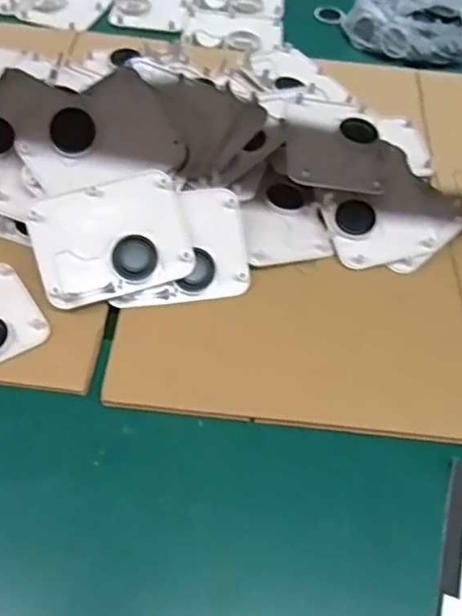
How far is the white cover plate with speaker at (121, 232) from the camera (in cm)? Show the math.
Opposite edges: (35, 260), (185, 222)
Real size ~ 13.0 cm
Size in the image = sqrt((185 - 35)**2 + (260 - 222)**2) = 155 px
Focal length ~ 600 px
Distance from the camera = focal length * real size / size in the image = 600 * 13.0 / 155 = 50.3 cm
